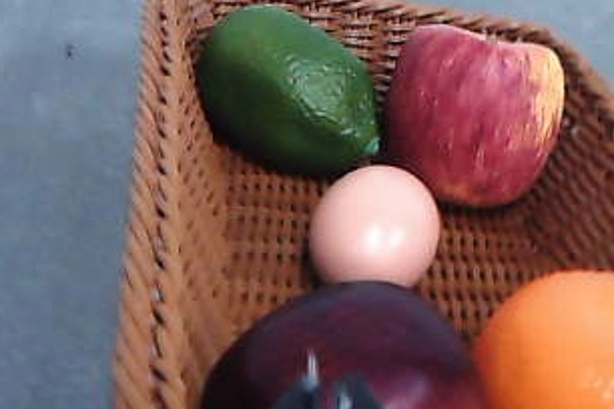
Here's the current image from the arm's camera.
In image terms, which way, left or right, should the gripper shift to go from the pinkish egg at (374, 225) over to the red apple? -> Right
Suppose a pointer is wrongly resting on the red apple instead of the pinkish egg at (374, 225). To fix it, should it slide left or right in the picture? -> Left
